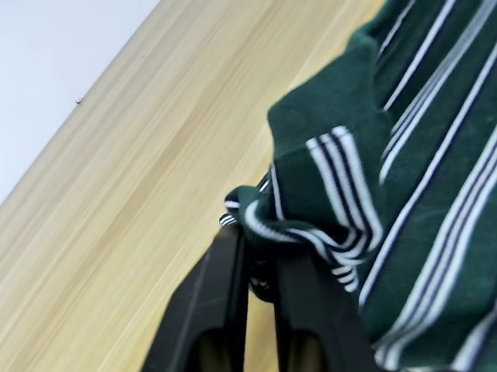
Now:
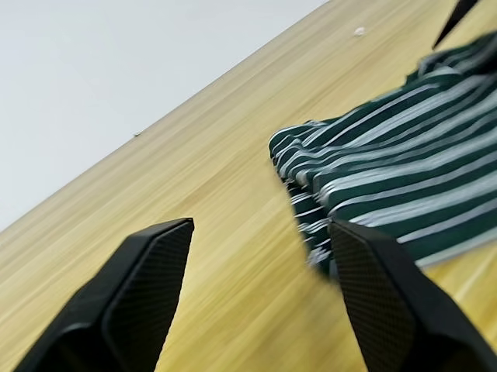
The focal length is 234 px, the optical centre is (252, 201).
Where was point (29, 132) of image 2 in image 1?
out of view
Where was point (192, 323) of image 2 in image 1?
hidden
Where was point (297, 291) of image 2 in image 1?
hidden
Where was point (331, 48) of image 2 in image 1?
out of view
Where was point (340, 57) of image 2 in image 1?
out of view
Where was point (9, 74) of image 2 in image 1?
out of view
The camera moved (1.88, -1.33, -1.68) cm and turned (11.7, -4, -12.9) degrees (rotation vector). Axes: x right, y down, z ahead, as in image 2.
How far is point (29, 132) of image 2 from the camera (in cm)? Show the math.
In image 1: out of view, so can't triangulate
Depth by eye ≈ 52.2 cm
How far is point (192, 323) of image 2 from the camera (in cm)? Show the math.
In image 1: hidden, so can't triangulate
Depth by eye ≈ 17.5 cm
